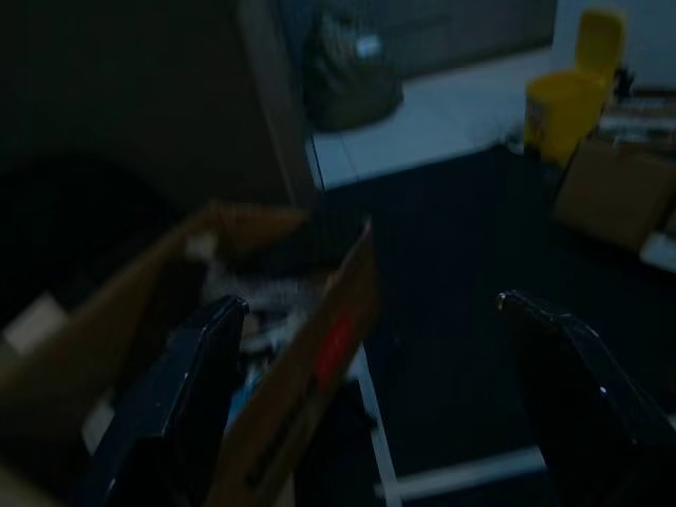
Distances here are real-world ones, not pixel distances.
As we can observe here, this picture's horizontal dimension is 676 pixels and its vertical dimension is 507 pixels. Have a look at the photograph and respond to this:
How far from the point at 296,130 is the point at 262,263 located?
285mm

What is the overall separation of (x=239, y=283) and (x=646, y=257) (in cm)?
103.2

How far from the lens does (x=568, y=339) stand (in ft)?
0.27

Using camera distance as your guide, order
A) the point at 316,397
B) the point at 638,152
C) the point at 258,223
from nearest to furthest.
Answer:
the point at 316,397
the point at 258,223
the point at 638,152

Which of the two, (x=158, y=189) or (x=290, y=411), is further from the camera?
(x=158, y=189)

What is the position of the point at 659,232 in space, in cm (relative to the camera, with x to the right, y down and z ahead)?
(78.4, -5.1, 106.1)

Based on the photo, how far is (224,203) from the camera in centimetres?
85.2

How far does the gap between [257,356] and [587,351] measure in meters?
0.48

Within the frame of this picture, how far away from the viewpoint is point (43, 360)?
52.6cm

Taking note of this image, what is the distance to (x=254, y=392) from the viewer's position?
42.4 cm

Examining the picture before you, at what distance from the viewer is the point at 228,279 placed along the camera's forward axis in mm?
583

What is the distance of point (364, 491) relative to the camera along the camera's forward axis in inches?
33.52

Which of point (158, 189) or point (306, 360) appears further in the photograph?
point (158, 189)

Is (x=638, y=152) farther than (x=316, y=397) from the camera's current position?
Yes

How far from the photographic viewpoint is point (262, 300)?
587mm

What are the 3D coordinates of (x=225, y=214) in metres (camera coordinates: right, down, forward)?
(-0.197, -0.066, 0.735)

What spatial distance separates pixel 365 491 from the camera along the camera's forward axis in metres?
0.85

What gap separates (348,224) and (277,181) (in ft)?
0.97

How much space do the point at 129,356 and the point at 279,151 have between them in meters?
0.43

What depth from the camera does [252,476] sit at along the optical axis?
0.44 meters

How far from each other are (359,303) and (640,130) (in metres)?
0.92

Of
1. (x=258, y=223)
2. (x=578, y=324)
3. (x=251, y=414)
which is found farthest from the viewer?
(x=258, y=223)

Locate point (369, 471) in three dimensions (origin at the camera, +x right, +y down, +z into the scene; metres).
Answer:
(0.056, 0.445, 0.881)
